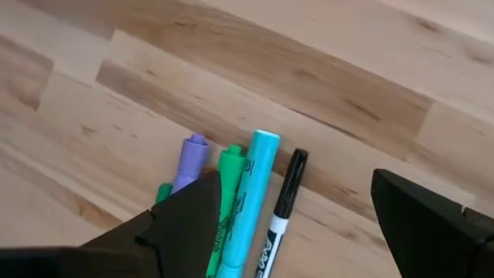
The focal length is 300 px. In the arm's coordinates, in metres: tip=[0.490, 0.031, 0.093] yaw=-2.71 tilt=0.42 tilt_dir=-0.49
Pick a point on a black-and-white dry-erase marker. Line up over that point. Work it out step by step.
Black-and-white dry-erase marker: pixel (283, 207)
Spot straight below the gripper: (324, 154)
Offset right in the picture ~ -0.026 m
Offset up in the picture ~ -0.034 m
Picture right, in the arm's axes = (cos(yaw), sin(yaw)) = (cos(-2.71), sin(-2.71)) = (-0.908, -0.418)
Picture up, in the arm's axes = (-sin(yaw), cos(yaw)) = (0.418, -0.908)
Move = offset right * picture right + offset up * picture up = -0.026 * (-0.908, -0.418) + (-0.034) * (0.418, -0.908) = (0.009, 0.042) m
Goal = tip + move = (0.490, 0.031) + (0.009, 0.042) = (0.499, 0.073) m
Length of the move = sqrt(0.009**2 + 0.042**2) = 0.043 m
Already lined up (within 0.02 m)? 0.043 >= 0.02, so no
